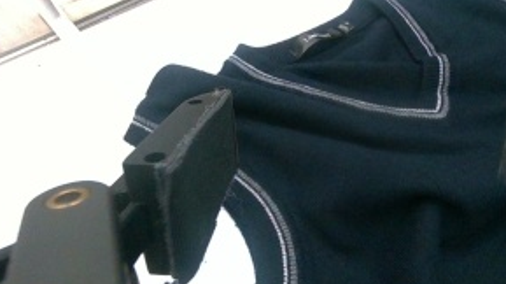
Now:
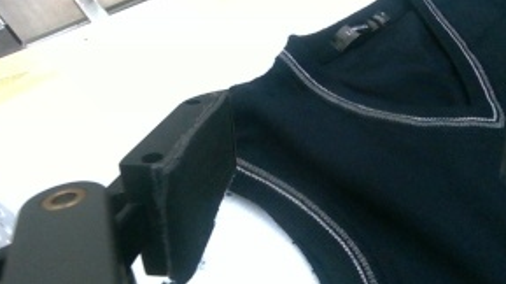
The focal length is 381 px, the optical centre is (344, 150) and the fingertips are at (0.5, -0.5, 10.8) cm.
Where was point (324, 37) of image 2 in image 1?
[287, 46]
